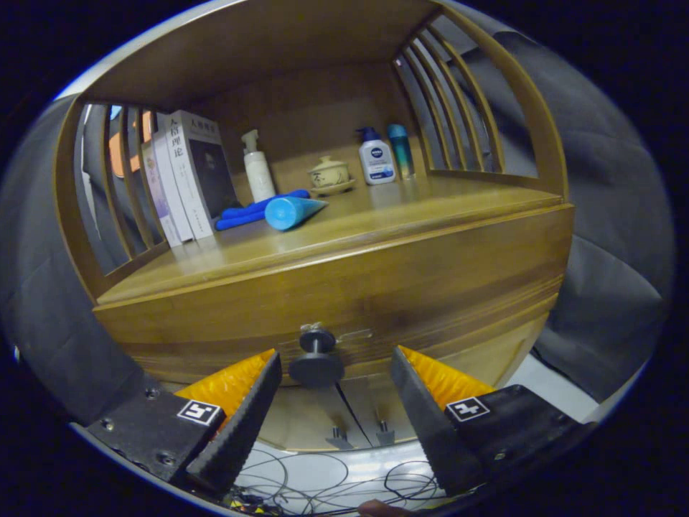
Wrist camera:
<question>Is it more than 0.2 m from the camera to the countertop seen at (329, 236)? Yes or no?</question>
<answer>No.</answer>
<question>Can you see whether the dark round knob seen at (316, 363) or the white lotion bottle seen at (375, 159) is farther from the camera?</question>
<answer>The white lotion bottle.</answer>
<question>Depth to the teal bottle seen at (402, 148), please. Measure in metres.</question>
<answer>Approximately 0.413 m.</answer>
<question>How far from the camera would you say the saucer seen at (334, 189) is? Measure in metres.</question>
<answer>Approximately 0.396 m.</answer>
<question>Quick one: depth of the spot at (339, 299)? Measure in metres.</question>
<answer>Approximately 0.153 m.</answer>
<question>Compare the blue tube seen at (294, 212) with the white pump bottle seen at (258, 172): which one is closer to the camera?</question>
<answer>The blue tube.</answer>
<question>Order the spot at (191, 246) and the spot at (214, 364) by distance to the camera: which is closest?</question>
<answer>The spot at (214, 364).</answer>
